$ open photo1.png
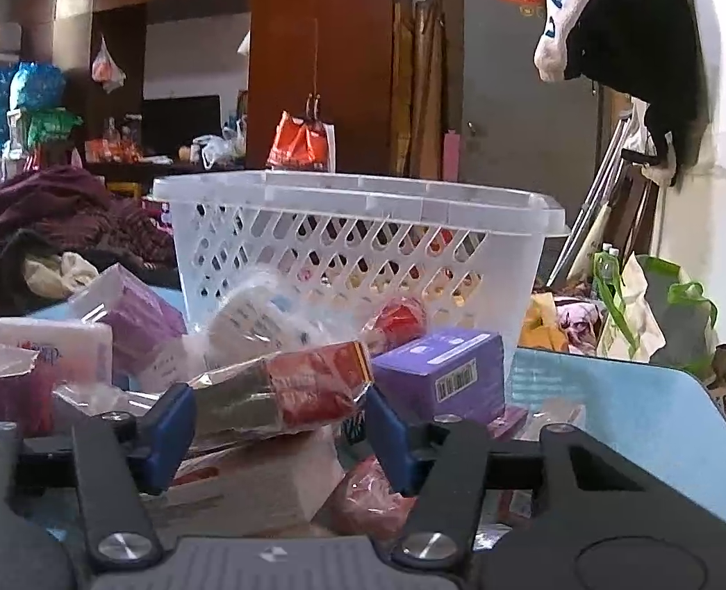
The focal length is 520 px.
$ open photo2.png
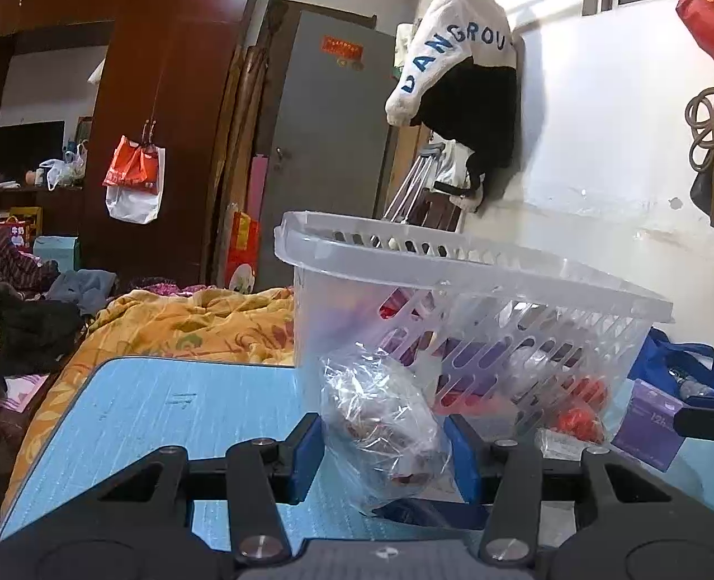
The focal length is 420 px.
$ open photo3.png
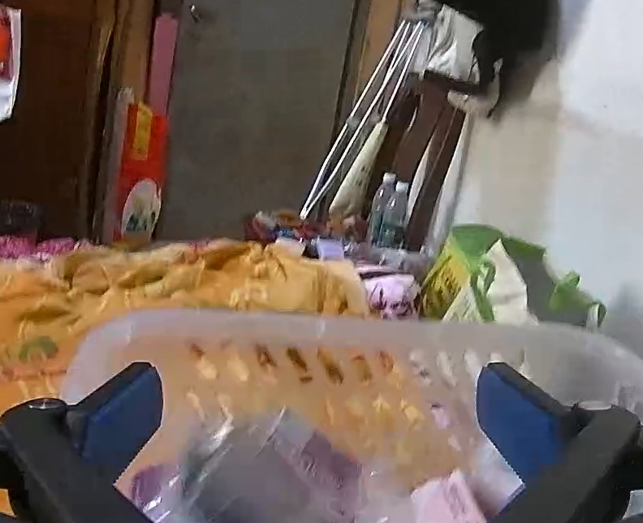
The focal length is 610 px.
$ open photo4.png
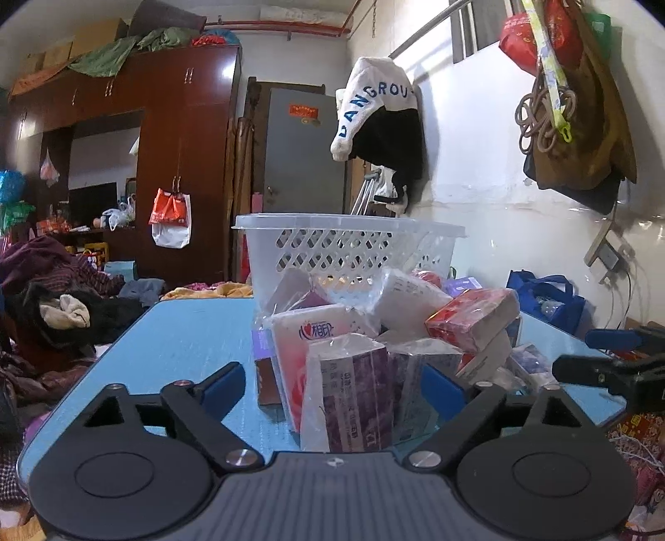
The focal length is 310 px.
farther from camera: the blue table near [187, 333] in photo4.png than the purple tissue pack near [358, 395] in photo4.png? yes
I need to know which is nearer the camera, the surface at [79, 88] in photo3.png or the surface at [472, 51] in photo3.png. the surface at [472, 51] in photo3.png
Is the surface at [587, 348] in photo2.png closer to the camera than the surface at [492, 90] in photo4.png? yes
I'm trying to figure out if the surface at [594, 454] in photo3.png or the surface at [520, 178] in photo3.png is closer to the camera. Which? the surface at [594, 454] in photo3.png
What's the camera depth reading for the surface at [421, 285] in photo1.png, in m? 0.307 metres
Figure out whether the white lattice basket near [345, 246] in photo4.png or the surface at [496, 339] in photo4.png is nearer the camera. the surface at [496, 339] in photo4.png
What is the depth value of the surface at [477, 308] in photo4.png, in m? 0.200 metres
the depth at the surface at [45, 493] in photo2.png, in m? 0.150 metres
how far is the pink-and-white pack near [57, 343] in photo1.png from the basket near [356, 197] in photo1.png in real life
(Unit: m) 0.179 metres
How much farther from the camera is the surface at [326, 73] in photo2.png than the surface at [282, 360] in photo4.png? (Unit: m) 2.274 metres
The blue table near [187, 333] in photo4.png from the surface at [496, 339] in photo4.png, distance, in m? 0.315 metres
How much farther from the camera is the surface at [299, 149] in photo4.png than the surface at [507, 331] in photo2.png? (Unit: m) 2.379 metres
